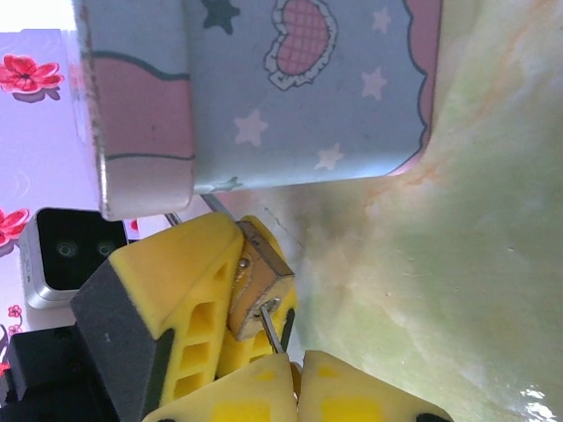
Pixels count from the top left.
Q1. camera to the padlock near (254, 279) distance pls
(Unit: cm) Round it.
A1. 12cm

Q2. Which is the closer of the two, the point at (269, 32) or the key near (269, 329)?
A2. the point at (269, 32)

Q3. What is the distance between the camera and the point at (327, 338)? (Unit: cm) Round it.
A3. 15cm

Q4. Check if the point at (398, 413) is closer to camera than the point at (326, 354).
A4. yes

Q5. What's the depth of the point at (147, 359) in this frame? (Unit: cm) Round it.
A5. 10cm

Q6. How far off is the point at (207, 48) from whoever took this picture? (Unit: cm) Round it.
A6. 7cm

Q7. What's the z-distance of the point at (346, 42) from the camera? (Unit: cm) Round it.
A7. 8cm

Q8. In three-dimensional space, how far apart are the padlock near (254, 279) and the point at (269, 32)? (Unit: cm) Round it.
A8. 7cm

